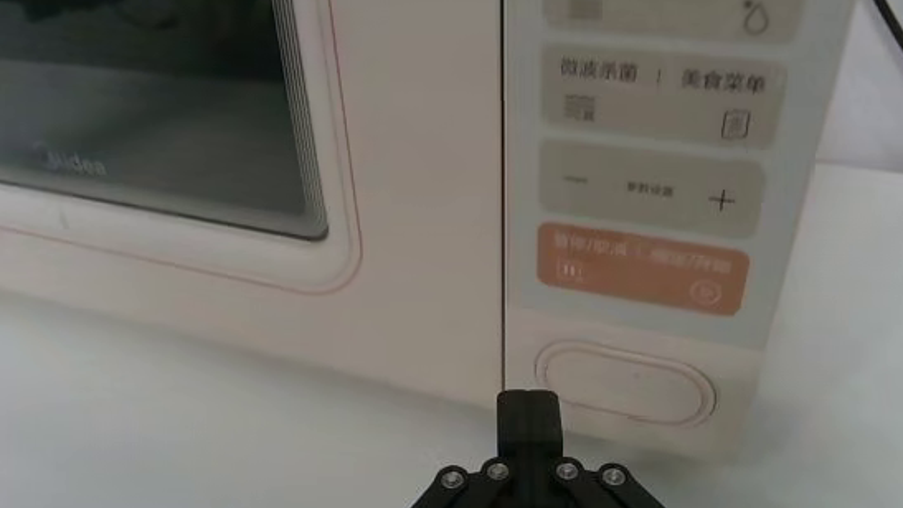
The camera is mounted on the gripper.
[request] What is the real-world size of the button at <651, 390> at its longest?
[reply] 5.8 cm
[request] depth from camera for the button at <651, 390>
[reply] 20.9 cm
